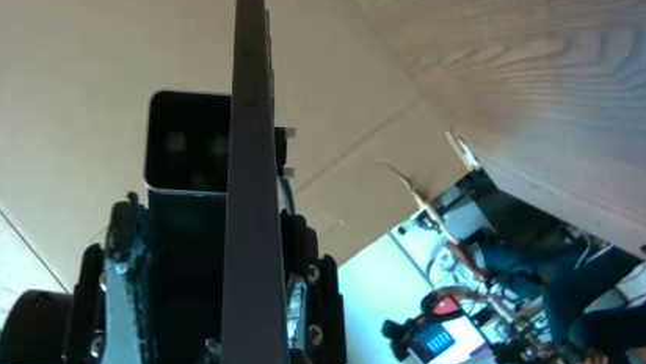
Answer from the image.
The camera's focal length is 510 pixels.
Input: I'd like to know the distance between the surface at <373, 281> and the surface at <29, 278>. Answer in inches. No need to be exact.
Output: 118in.
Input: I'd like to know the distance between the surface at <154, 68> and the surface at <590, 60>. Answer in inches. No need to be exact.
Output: 25in.
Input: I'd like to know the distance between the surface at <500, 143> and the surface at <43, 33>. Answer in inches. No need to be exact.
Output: 28in.
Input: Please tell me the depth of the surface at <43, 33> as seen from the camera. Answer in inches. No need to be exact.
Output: 31in.
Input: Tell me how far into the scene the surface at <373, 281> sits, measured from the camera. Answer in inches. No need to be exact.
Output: 143in.
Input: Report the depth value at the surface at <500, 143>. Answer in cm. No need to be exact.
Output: 60cm.
